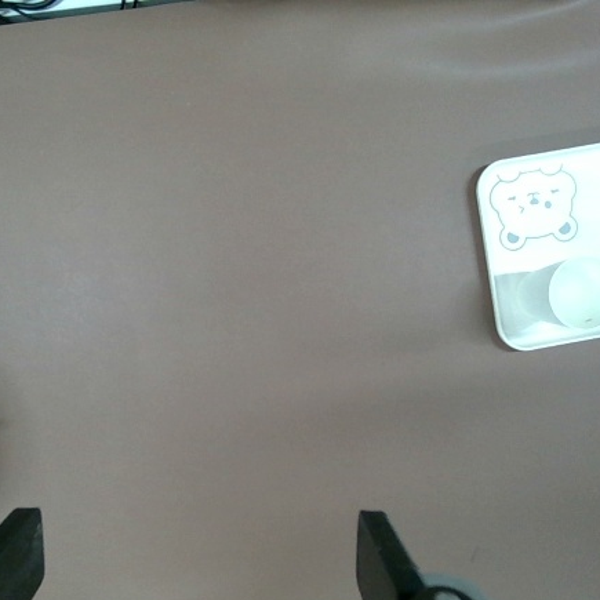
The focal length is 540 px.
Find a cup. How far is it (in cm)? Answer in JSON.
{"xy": [584, 293], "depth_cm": 54.3}
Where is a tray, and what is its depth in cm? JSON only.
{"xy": [562, 193], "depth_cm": 61.6}
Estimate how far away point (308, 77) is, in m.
0.609
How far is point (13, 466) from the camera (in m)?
0.625
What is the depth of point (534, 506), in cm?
63.7
